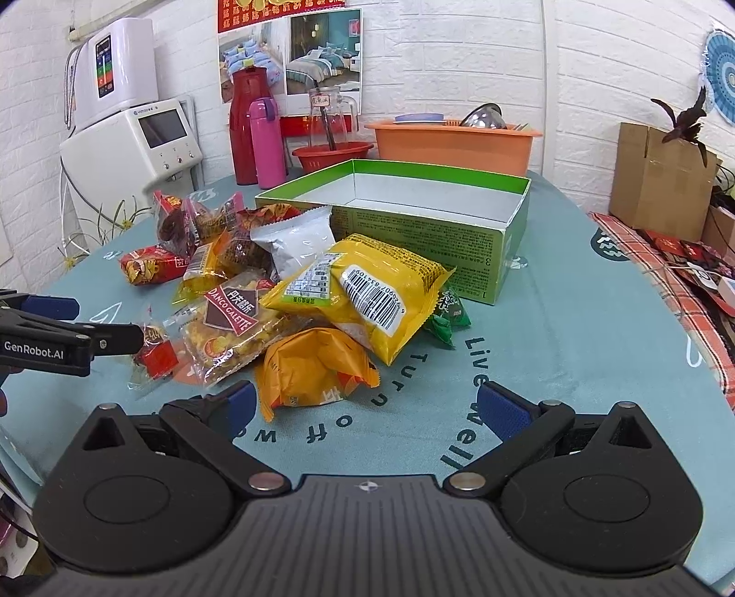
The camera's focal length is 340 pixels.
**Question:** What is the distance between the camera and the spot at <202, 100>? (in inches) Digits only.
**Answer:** 30.8

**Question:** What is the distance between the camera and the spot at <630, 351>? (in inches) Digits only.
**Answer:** 8.4

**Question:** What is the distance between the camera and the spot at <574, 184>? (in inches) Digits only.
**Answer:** 28.9

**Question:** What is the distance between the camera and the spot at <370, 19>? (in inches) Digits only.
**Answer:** 24.2

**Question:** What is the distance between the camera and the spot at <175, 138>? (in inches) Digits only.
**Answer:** 30.1

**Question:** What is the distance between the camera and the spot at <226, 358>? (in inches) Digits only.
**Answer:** 8.2

